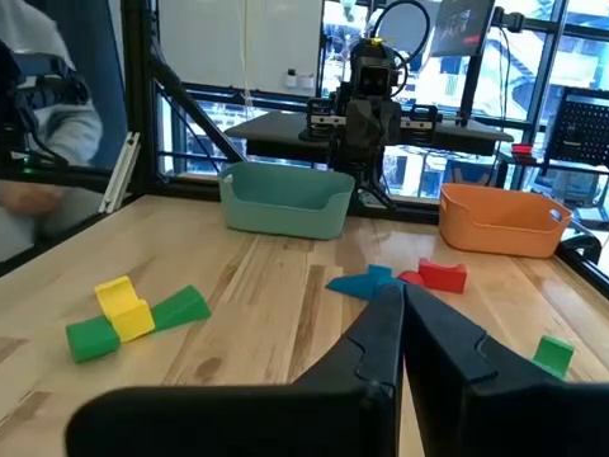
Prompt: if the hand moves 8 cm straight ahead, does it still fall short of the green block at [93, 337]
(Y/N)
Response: Y.

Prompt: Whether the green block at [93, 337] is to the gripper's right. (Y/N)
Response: N.

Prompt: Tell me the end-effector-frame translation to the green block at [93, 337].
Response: 22.9 cm left, then 13.8 cm down, then 17.9 cm forward.

